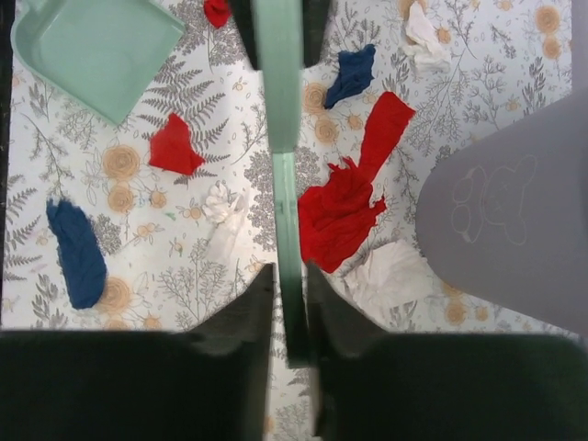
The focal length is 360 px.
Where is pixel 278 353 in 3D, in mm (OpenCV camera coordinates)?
(-18, 151, 422)

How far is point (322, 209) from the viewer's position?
417 millimetres

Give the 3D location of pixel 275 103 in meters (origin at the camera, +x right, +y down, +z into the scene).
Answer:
(-0.005, -0.034, 0.101)

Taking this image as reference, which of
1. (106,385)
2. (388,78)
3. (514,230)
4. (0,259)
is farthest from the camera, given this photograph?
(388,78)

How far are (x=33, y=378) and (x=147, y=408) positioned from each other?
11mm

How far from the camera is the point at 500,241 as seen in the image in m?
0.297

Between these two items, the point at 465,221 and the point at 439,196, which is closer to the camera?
the point at 465,221

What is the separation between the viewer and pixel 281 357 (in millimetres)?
423

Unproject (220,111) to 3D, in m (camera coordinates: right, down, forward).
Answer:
(-0.086, -0.131, 0.419)

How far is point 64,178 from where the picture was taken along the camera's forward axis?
0.389 m

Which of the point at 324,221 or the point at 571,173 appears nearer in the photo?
the point at 571,173

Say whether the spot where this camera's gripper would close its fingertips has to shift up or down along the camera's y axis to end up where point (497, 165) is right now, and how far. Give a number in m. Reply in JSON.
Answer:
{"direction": "up", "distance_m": 0.070}

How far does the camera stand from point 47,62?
1.279 feet

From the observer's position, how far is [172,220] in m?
0.407

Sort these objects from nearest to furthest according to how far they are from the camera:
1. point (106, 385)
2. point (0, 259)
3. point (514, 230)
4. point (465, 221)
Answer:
point (106, 385)
point (514, 230)
point (465, 221)
point (0, 259)

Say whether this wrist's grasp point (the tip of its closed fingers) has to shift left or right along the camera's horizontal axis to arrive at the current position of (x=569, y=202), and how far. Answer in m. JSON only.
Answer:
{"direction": "right", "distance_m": 0.173}

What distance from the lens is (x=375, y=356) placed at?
36 millimetres

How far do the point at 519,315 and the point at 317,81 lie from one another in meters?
0.404

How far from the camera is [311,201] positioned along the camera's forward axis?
415 mm

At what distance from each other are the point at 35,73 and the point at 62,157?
93 mm

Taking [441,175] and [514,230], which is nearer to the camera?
[514,230]

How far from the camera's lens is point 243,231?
42.0 centimetres

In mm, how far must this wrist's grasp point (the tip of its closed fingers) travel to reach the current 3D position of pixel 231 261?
277

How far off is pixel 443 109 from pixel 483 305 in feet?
0.855

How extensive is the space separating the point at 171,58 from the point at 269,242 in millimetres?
240

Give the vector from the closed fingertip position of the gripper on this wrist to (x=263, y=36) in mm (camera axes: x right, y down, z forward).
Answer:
(-6, -63, -66)

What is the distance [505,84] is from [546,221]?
1.067 ft
